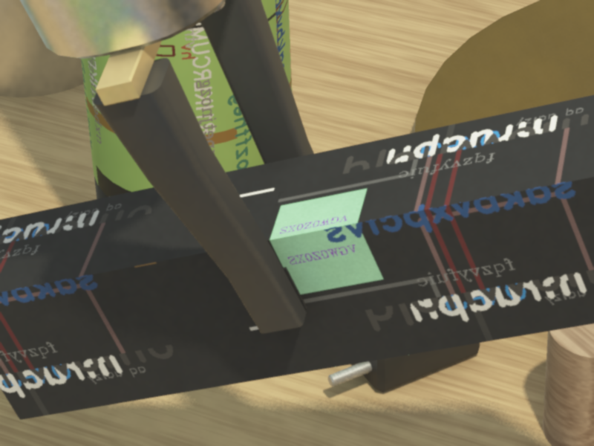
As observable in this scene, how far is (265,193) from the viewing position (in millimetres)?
605

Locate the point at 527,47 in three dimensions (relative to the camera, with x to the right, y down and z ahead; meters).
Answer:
(0.097, -0.074, 0.909)

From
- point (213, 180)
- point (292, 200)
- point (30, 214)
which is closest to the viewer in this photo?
point (213, 180)

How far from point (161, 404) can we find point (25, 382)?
0.13 metres

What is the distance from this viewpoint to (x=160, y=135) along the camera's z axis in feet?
1.77

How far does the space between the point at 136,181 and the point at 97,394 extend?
0.16 m

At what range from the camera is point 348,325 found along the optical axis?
59.9 cm

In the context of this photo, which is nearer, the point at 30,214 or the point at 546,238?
the point at 546,238

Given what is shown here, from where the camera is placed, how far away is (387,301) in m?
0.59

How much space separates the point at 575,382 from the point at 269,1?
0.17 metres

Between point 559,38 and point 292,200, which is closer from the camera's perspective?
point 292,200

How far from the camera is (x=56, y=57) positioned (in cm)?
91.0

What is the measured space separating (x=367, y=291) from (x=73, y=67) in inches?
14.05

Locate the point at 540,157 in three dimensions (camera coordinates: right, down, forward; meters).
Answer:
(0.064, -0.017, 0.567)

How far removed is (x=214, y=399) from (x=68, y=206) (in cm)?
14.7

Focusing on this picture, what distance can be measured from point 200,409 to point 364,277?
7.52 inches

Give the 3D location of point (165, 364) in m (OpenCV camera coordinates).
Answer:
(-0.038, 0.041, 0.623)

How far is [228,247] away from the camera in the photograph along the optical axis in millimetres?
570

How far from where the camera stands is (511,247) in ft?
1.87

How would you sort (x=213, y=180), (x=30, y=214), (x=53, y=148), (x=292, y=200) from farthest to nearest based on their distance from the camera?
(x=53, y=148) → (x=30, y=214) → (x=292, y=200) → (x=213, y=180)

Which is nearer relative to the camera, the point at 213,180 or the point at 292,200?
the point at 213,180

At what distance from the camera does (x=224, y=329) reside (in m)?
0.61

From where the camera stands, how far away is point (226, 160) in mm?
769
